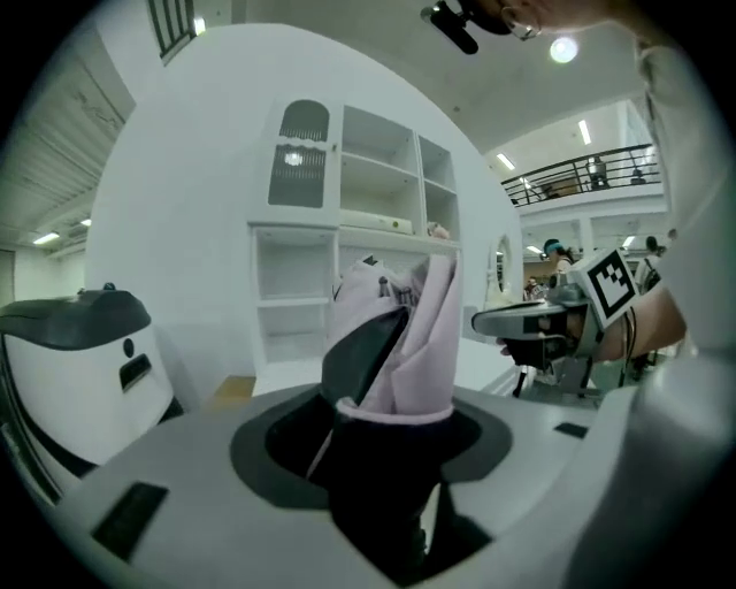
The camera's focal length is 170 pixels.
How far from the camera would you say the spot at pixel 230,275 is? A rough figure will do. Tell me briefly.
Close to 62 centimetres.

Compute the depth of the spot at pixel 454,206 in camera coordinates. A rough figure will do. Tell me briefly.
Maybe 86 centimetres.

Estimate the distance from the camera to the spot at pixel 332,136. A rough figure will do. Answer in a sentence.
I'd estimate 52 centimetres.

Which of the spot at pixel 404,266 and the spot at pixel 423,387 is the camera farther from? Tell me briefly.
Looks like the spot at pixel 404,266.

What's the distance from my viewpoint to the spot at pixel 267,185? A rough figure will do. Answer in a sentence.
The spot at pixel 267,185 sits about 45 centimetres away.

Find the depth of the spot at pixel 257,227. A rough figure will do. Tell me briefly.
Around 46 centimetres.

